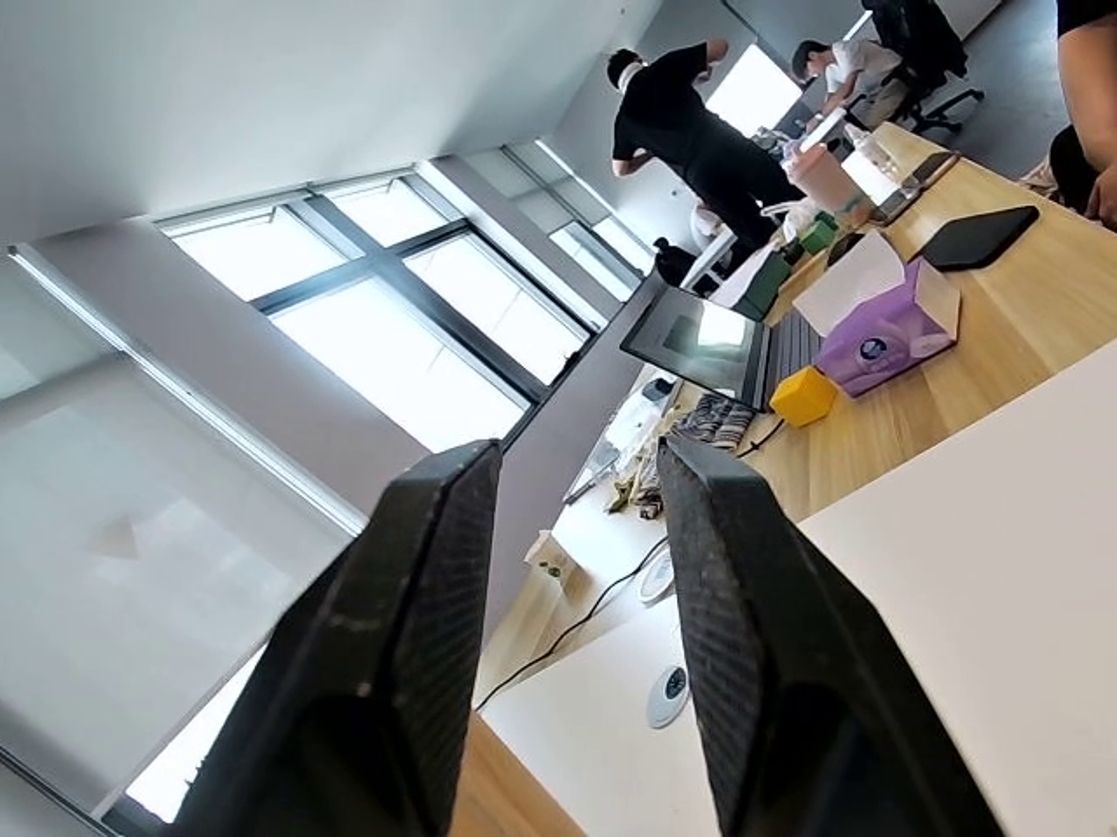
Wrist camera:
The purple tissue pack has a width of 0.08 meters.
